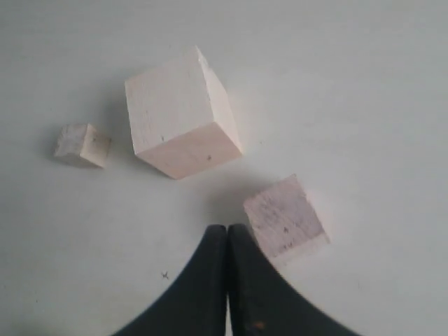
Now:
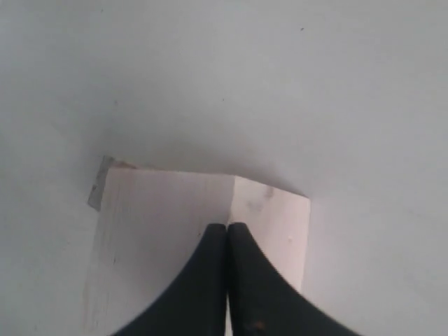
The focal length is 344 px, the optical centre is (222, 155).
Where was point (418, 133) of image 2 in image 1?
[229, 80]
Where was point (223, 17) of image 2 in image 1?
[131, 54]
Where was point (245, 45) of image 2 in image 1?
[146, 64]
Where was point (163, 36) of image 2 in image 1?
[93, 70]
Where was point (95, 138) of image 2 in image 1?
[49, 138]
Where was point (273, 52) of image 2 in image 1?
[161, 64]
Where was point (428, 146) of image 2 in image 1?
[233, 84]
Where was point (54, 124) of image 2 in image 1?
[9, 142]
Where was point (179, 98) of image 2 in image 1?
[110, 98]
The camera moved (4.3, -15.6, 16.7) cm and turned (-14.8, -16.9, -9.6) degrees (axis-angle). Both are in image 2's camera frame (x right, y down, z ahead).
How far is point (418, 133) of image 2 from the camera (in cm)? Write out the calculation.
Same point in image 1: (229, 80)
Lens distortion: small
With the camera's turn undone = (229, 80) rotated by (14.8, 16.9, 9.6) degrees = (364, -17)
Shift in y = -17 − 133 = -150 px
Pixels from centre = -17 − 155 = -172 px
Depth = (focal length × move down − pixels from centre × move ahead) / shift = (344 × (-15.6) − (-172) × 16.7) / (-150) = (-5366.4 − (-2872.4)) / (-150) = -2494 / (-150) = 16.6 cm
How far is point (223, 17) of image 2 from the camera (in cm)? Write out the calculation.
Same point in image 1: (131, 54)
Lens distortion: small
With the camera's turn undone = (131, 54) rotated by (14.8, 16.9, 9.6) degrees = (258, -55)
Shift in y = -55 − 17 = -72 px
Pixels from centre = -55 − 155 = -210 px
Depth = (focal length × move down − pixels from centre × move ahead) / shift = (344 × (-15.6) − (-210) × 16.7) / (-72) = (-5366.4 − (-3507)) / (-72) = -1859.4 / (-72) = 25.8 cm
